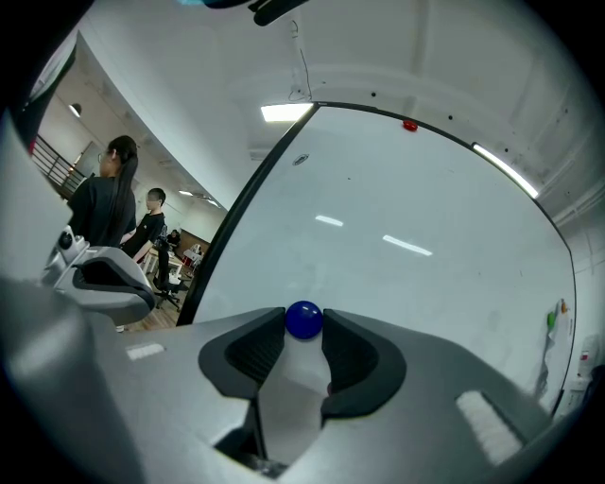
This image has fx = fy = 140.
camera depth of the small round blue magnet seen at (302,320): 4in
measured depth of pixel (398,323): 4in
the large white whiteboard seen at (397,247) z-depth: 5in
